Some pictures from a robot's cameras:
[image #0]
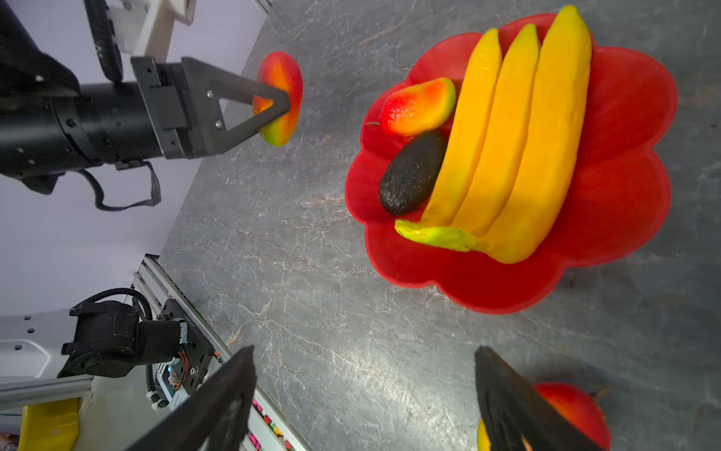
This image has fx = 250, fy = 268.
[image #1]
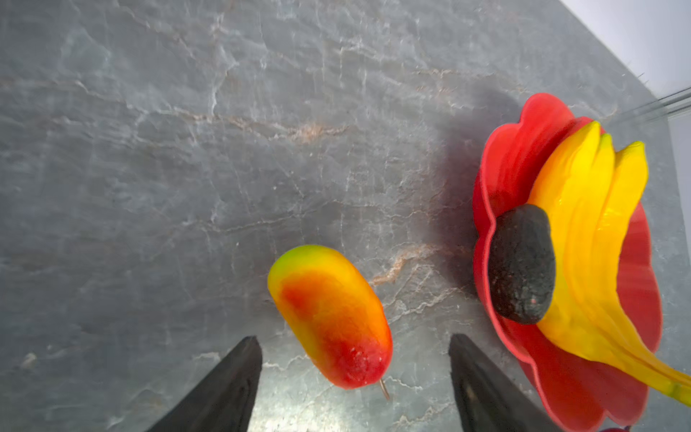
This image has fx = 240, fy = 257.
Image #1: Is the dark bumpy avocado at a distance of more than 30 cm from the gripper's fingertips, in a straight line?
No.
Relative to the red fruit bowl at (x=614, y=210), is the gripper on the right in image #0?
No.
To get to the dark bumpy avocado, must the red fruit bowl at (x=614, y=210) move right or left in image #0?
Left.
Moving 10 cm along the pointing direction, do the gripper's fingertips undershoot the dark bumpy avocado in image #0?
Yes.
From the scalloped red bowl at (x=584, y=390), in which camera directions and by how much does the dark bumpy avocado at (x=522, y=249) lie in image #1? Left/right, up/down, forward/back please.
Left: 5.7 cm, then up: 10.6 cm, then back: 1.1 cm.
